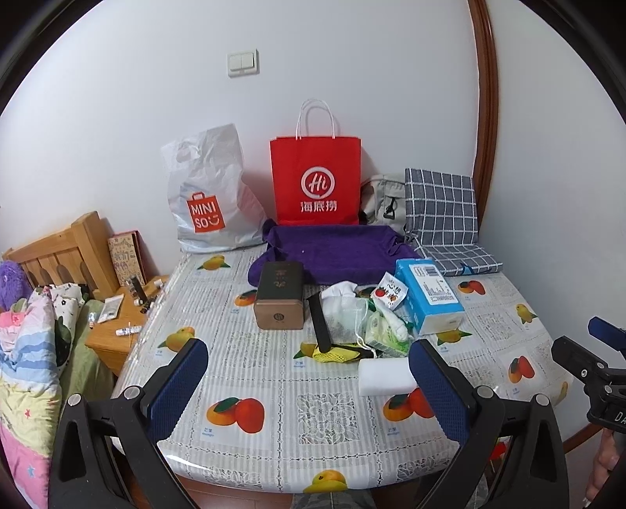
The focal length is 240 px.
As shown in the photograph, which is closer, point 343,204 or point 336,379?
point 336,379

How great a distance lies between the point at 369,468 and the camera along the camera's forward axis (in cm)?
21.6

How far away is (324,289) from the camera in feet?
1.631

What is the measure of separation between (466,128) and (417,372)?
2.932 feet

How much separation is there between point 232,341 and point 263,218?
1.202ft

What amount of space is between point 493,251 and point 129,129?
1344 millimetres

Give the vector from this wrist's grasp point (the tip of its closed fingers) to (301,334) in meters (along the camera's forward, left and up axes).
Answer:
(0.272, 0.013, -0.072)

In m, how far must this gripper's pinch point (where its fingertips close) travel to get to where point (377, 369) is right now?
0.223

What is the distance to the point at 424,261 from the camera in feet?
1.533

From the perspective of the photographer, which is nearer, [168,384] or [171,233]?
[168,384]

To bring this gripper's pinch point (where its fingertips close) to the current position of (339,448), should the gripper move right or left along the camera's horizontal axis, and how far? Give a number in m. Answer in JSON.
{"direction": "right", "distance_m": 0.038}

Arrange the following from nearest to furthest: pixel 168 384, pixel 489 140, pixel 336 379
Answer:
pixel 168 384 → pixel 336 379 → pixel 489 140

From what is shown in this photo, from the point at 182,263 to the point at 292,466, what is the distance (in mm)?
547

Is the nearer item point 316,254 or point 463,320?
point 463,320

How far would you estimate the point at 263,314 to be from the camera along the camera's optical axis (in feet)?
1.279

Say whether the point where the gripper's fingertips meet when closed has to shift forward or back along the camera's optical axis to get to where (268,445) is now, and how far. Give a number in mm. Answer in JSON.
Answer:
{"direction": "forward", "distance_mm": 116}

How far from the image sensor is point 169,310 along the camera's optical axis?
442mm

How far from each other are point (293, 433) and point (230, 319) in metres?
0.244

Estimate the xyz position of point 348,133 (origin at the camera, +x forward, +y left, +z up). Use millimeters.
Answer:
(624, -117, 412)

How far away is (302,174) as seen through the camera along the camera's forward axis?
0.573 metres

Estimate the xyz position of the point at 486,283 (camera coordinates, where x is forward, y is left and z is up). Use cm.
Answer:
(49.2, -45.1, -2.8)

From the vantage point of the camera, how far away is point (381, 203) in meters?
0.646

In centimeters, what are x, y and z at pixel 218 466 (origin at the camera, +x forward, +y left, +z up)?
(21.5, 11.6, -24.8)

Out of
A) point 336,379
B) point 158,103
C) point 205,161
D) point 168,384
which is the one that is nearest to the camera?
point 168,384

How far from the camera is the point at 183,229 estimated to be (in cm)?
56.6

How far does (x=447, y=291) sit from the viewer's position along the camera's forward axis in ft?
1.294

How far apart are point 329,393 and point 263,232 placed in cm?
45.3
